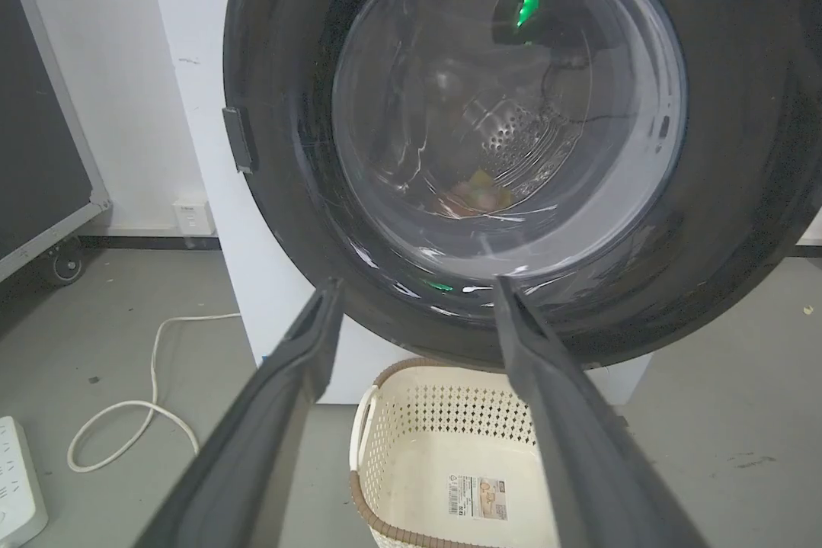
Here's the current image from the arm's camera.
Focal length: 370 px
Based on the photo, the length of the sticker is estimated at 8.2 cm.
From the lens, the sticker is about 53.1 cm away.
